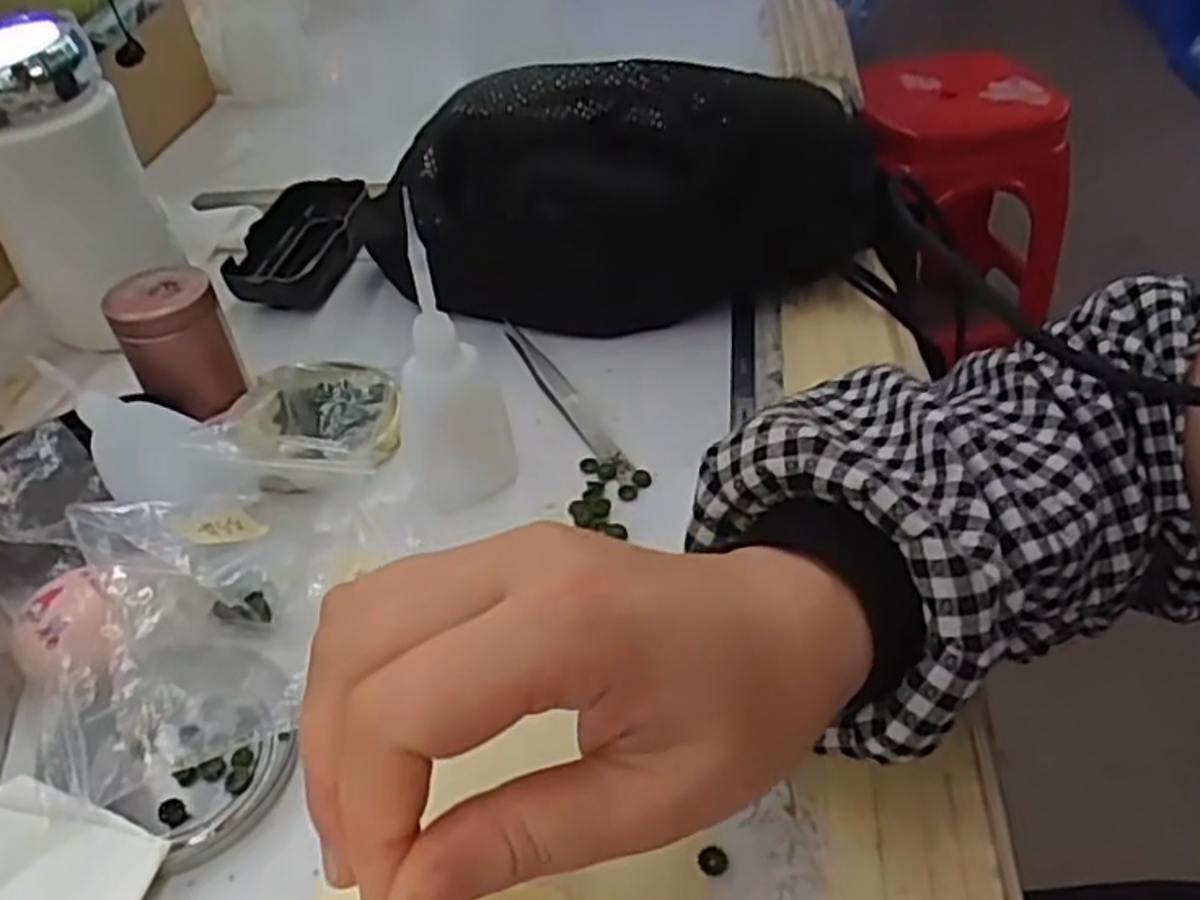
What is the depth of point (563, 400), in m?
0.421
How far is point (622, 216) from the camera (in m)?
0.409
